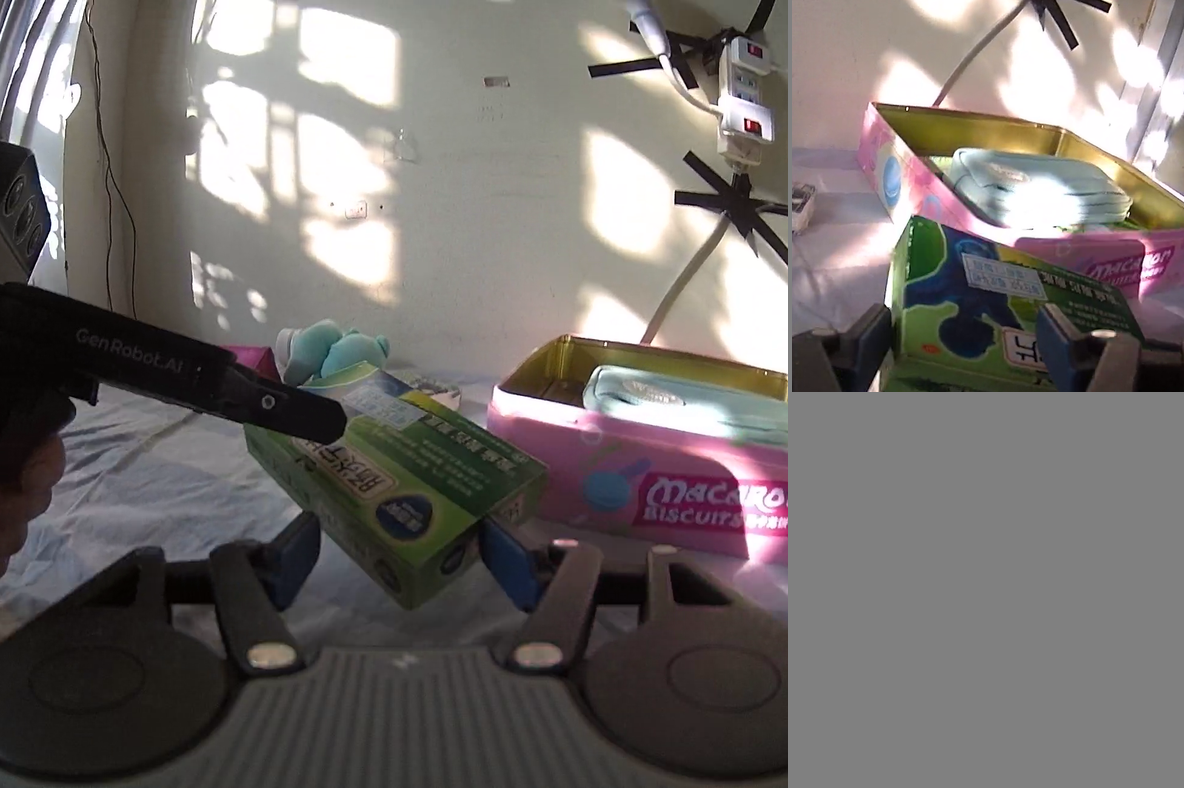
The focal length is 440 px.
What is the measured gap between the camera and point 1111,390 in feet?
0.254

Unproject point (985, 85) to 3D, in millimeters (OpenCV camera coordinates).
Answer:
(-2, -158, 613)

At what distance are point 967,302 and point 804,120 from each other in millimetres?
425

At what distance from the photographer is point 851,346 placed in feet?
0.341

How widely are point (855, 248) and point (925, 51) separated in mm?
305

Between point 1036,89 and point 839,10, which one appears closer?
point 839,10

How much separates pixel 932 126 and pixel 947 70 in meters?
0.080

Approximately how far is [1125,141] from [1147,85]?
0.114 meters

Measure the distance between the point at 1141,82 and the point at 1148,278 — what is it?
0.477 metres

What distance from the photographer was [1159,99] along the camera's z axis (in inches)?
29.90

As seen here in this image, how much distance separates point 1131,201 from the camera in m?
0.508

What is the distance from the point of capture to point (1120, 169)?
57.3 centimetres

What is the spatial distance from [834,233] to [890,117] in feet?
0.726

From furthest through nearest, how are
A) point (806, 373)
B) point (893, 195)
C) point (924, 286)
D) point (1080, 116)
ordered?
point (1080, 116) → point (893, 195) → point (924, 286) → point (806, 373)

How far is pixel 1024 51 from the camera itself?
2.035 ft

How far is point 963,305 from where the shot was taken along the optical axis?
0.149 metres

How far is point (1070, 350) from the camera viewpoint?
0.115m

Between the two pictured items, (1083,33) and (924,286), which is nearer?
(924,286)

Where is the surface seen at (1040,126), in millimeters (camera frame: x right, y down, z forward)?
(78, -102, 637)

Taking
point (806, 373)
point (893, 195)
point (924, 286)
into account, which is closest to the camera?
point (806, 373)

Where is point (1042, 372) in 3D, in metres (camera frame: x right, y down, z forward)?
(0.019, 0.059, 0.139)

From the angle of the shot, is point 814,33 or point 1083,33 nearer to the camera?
point 814,33

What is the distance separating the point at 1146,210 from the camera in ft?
1.744
